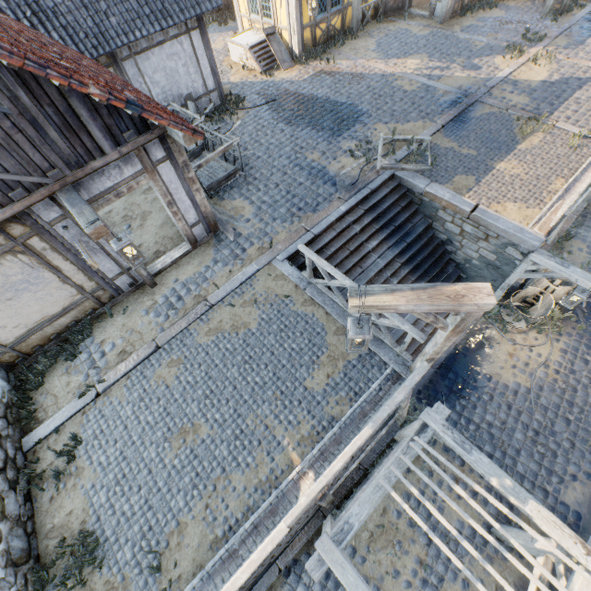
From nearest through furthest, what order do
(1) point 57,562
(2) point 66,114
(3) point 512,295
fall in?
(2) point 66,114 < (1) point 57,562 < (3) point 512,295

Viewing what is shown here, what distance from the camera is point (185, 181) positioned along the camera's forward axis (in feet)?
21.4

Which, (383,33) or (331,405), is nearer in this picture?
(331,405)

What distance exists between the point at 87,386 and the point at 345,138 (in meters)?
9.89

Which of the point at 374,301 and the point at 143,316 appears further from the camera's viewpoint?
the point at 143,316

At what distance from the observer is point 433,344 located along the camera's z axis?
4.39 meters

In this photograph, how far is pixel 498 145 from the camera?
29.1 feet

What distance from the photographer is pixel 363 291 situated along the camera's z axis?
328 centimetres

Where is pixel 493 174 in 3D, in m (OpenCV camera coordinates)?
(5.54, -3.37, 8.27)

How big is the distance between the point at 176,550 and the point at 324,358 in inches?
155

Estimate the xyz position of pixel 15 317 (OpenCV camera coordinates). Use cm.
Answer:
(-551, 43, 581)

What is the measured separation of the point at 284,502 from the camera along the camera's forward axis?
15.8 feet

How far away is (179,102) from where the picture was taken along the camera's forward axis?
1044 cm

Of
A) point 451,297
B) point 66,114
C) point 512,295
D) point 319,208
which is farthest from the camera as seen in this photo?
point 512,295

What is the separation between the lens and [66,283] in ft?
20.0

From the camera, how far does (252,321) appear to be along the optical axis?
21.7 feet

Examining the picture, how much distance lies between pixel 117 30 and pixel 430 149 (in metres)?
9.18

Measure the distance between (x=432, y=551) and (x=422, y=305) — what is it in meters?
7.10

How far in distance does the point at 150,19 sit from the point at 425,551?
49.7 ft

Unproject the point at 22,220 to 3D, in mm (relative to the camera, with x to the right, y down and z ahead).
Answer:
(-4552, -1256, 4930)

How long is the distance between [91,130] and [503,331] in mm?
11304

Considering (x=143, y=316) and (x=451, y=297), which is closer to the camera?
(x=451, y=297)

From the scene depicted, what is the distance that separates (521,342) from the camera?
9055mm
